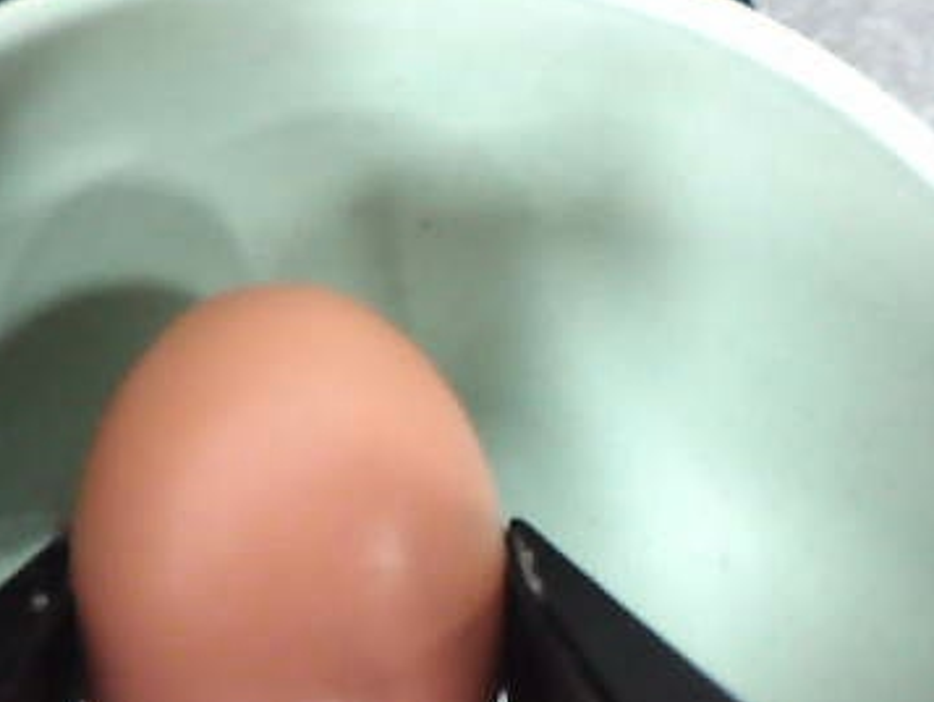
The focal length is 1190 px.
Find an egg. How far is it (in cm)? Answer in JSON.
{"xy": [289, 561], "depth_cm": 9.7}
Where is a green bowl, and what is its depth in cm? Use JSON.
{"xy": [760, 352], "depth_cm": 11.9}
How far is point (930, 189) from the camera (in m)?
0.095
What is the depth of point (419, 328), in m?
0.143
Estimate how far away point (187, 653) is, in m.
0.098
